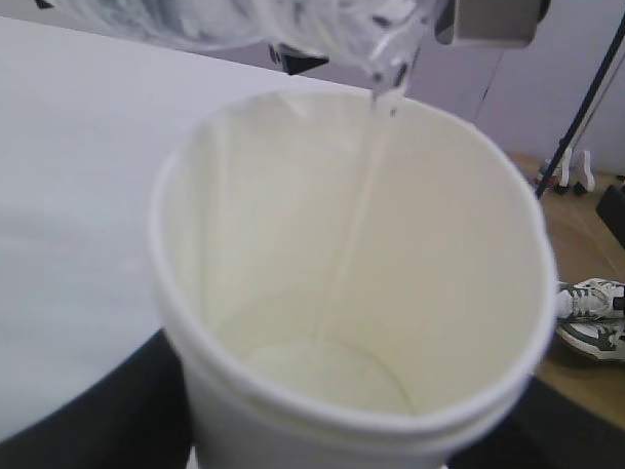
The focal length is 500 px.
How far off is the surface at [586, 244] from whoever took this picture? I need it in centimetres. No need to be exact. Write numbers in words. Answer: One hundred seventy-nine centimetres.
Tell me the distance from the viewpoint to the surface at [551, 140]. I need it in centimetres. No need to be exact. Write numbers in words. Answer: Two hundred fourteen centimetres.
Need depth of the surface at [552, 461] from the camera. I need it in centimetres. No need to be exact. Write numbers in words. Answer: Six centimetres.
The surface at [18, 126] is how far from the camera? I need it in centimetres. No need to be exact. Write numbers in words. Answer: Thirty-four centimetres.
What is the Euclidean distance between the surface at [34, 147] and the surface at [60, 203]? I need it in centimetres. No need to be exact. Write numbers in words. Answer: Six centimetres.
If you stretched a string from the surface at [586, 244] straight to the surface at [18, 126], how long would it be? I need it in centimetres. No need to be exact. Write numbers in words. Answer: One hundred eighty-six centimetres.
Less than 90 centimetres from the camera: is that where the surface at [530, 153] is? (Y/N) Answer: N.
